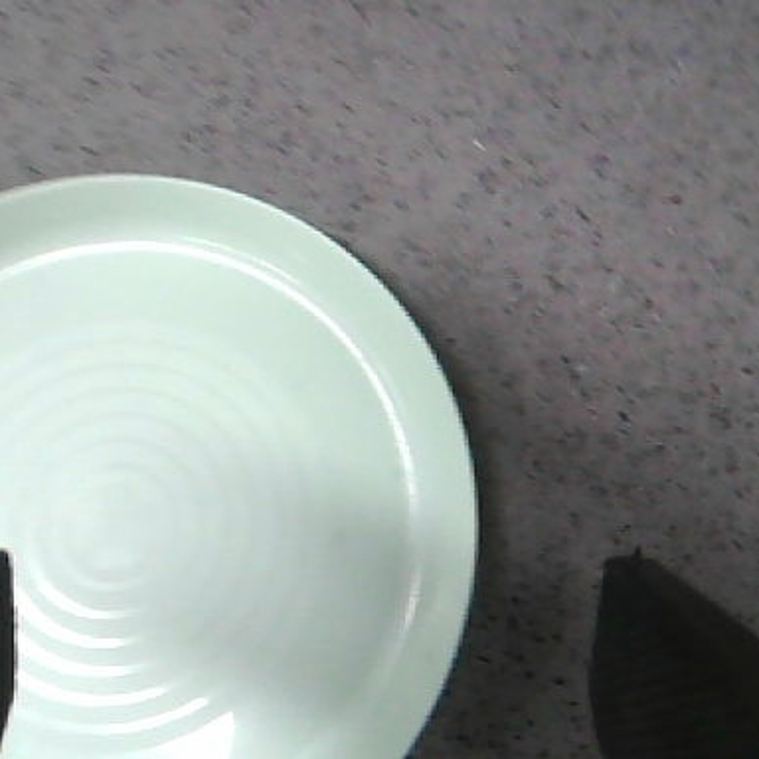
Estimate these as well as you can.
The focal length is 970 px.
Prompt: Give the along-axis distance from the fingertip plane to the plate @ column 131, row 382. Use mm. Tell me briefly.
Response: Estimated 154 mm.

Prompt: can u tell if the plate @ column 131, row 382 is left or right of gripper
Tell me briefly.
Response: Should be left.

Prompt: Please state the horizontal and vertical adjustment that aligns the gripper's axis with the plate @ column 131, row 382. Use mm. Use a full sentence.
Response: It's 49 mm to the left and 29 mm down in the gripper's frame.

